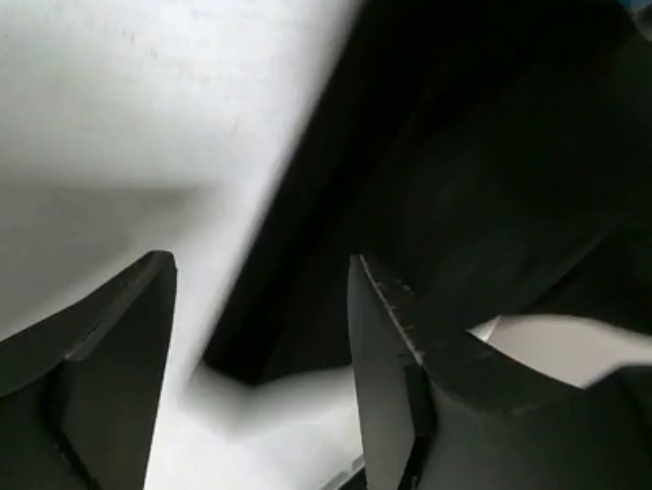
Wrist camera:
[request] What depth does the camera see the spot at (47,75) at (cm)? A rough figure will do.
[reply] The depth is 10 centimeters.
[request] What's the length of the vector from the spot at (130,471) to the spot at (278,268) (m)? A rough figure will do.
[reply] 0.11 meters or so.
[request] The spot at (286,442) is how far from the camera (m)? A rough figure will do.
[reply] The spot at (286,442) sits about 0.36 meters away.
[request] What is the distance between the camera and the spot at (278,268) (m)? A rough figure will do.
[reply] I'd say 0.22 meters.
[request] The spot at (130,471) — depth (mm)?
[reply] Roughly 111 millimeters from the viewpoint.
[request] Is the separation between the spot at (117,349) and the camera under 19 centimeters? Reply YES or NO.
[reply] YES
